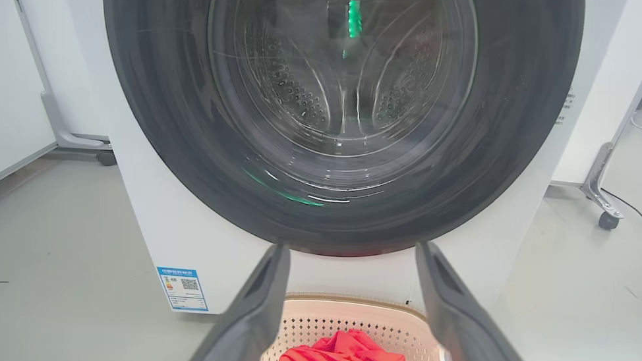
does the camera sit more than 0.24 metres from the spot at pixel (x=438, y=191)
Yes

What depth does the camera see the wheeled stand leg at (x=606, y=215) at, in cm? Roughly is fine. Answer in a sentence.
From the lens, the wheeled stand leg at (x=606, y=215) is about 88 centimetres away.

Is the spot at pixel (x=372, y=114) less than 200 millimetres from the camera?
No

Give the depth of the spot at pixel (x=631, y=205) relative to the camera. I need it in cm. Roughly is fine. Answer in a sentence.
In camera coordinates, the spot at pixel (x=631, y=205) has a depth of 100 centimetres.

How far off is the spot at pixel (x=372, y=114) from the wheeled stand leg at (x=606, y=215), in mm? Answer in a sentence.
The straight-line distance between the wheeled stand leg at (x=606, y=215) and the spot at pixel (x=372, y=114) is 934 millimetres.

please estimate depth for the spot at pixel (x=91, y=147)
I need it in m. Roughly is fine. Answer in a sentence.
Along the camera's viewing axis, the spot at pixel (x=91, y=147) is 0.98 metres out.

